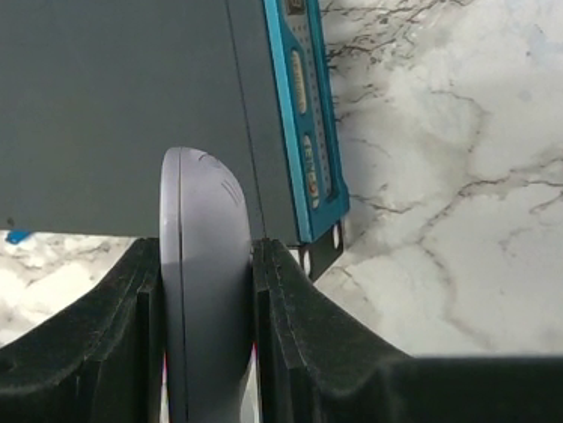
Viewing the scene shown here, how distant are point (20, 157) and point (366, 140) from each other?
0.183m

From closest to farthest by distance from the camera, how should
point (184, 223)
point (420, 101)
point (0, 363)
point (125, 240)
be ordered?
1. point (0, 363)
2. point (184, 223)
3. point (420, 101)
4. point (125, 240)

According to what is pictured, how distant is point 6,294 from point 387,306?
0.972 feet

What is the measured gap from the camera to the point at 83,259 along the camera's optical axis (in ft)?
1.238

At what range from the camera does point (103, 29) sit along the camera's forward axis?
9.92 inches

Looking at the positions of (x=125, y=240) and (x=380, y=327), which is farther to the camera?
(x=125, y=240)

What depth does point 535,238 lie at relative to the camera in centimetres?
24.2

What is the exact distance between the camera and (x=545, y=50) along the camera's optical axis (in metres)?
0.217

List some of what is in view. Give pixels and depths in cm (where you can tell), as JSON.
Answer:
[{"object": "large dark grey slab", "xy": [53, 6], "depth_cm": 26.1}, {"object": "white remote control", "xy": [203, 307], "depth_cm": 12.5}, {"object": "blue battery", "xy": [17, 237]}]

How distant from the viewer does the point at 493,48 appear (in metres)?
0.224

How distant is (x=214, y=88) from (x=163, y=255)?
124 mm

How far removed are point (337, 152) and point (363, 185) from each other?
0.019 metres

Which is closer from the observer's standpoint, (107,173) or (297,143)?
(297,143)

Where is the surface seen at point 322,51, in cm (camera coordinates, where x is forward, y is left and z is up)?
(25.1, -1.8, 6.8)

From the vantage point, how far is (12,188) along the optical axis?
319mm

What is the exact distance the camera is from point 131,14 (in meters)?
0.242

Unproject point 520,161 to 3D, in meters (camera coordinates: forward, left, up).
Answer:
(0.234, -0.092, 0.019)

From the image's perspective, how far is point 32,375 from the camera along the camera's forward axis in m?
0.066
